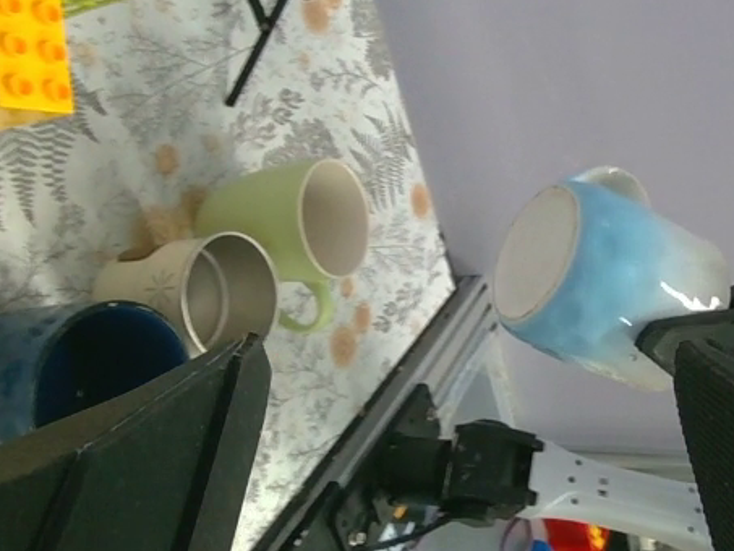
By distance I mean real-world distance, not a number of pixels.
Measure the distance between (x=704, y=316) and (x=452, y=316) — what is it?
0.539 m

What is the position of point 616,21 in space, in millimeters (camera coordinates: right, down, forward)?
(257, -261, 678)

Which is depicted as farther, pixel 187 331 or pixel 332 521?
pixel 332 521

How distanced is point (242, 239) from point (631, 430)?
0.700 metres

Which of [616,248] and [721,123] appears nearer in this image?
[616,248]

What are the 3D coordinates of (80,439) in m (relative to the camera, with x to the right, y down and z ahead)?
(-0.035, 0.021, 0.095)

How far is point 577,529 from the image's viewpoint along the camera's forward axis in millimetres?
996

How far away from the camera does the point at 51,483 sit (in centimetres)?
8.2

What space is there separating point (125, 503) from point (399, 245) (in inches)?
25.88

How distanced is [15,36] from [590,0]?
0.564m

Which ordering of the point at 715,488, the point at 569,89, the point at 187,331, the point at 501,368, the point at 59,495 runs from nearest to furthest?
the point at 59,495
the point at 715,488
the point at 187,331
the point at 569,89
the point at 501,368

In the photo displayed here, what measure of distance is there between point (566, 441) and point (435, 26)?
60.1cm

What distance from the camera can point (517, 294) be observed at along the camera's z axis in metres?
0.334

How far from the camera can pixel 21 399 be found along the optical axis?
32.0 centimetres

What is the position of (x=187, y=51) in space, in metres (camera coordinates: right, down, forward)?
(-0.124, -0.160, 0.514)

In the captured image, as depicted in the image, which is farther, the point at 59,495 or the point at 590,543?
the point at 590,543

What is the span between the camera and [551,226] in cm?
32.5

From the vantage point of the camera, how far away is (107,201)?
0.454 metres

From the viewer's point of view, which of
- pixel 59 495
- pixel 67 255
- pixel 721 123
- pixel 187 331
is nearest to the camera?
pixel 59 495

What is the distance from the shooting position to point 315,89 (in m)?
0.637

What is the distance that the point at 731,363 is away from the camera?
4.50 inches

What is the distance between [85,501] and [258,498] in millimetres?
487

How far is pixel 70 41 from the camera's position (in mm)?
439
